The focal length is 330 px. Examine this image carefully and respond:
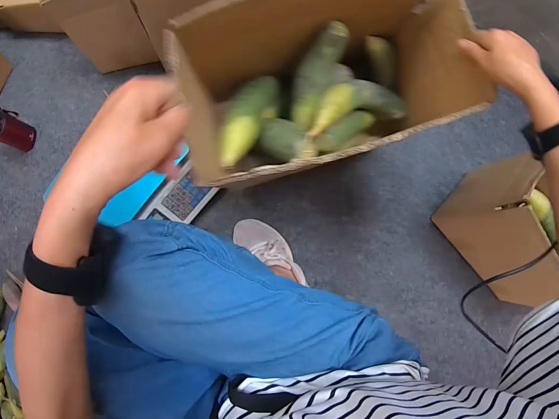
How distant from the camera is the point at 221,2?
0.302 metres

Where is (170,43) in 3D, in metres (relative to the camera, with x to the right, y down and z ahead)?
(-0.123, -0.170, 0.301)

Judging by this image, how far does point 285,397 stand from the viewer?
1.057 ft

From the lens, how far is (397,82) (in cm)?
53.9

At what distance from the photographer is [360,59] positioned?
0.509m

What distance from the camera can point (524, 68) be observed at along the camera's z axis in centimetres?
24.8

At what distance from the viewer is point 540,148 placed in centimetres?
24.9

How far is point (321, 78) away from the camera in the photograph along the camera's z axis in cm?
46.1

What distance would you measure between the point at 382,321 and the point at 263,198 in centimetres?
40.7

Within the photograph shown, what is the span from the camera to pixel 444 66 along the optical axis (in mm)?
398

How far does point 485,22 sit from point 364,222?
0.734 meters

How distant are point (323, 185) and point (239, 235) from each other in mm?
216

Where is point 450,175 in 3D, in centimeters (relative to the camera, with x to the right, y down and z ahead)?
(43.6, -8.9, 75.5)

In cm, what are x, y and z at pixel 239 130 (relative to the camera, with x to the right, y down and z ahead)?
(-6.1, -11.2, 46.3)

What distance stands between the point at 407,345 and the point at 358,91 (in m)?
0.393

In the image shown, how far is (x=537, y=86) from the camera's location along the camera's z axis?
0.241 metres
